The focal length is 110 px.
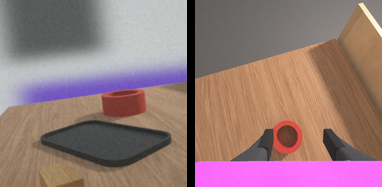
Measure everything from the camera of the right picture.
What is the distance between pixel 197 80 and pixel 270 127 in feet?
1.273

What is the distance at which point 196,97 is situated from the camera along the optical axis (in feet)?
1.527

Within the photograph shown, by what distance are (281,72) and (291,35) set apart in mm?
1251

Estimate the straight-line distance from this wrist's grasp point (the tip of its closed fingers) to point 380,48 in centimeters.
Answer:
47.1

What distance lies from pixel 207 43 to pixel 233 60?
1.507 feet

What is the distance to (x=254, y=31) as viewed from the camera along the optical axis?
154.0 cm

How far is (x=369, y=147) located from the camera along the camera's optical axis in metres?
0.423

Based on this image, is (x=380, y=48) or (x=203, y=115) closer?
(x=380, y=48)

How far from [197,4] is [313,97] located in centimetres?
233.3

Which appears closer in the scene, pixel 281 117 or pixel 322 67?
pixel 281 117

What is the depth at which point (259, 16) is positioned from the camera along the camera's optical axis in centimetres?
161.9

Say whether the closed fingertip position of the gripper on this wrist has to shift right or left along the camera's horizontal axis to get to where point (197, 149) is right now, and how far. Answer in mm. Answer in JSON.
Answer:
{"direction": "left", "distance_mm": 351}

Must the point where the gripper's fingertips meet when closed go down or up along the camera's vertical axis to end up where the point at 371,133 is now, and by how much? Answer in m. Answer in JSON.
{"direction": "down", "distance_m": 0.116}

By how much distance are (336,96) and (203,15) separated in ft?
7.077

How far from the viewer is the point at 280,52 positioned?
145.1cm

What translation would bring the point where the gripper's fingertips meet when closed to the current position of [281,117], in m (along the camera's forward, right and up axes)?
(0.334, -0.037, -0.055)

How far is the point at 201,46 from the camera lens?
4.788ft

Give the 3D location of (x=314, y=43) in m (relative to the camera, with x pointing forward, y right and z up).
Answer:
(1.503, 0.353, 0.686)

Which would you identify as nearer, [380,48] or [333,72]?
[380,48]

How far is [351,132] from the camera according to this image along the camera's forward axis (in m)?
0.436

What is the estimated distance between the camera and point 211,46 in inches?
57.50

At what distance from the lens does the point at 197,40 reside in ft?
4.871

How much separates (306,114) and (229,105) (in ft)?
1.063

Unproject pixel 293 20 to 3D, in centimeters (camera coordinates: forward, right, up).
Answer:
(160.9, 7.1, 107.1)

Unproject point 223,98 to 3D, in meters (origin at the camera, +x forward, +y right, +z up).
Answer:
(0.465, -0.274, -0.022)
